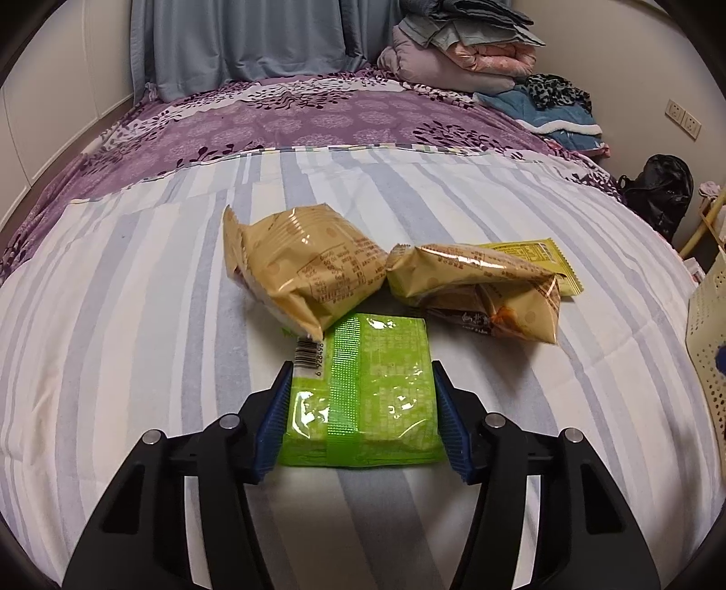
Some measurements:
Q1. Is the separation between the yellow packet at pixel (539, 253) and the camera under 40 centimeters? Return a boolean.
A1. True

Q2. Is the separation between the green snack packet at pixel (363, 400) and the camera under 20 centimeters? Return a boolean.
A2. True

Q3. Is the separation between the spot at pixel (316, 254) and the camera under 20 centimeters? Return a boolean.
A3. True

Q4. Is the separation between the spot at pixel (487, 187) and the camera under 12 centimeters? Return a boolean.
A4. False

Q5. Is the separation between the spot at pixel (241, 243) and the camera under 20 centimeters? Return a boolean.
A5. True

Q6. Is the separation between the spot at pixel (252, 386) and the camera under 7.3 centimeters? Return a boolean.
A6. False

